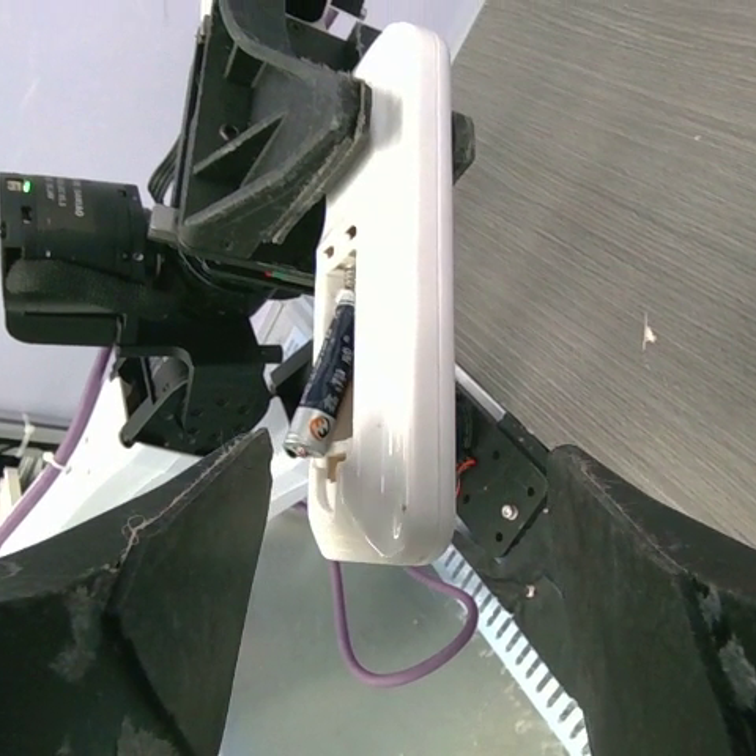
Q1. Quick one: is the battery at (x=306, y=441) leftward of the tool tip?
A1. Yes.

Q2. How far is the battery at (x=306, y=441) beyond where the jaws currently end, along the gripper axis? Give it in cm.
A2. About 0.9 cm.

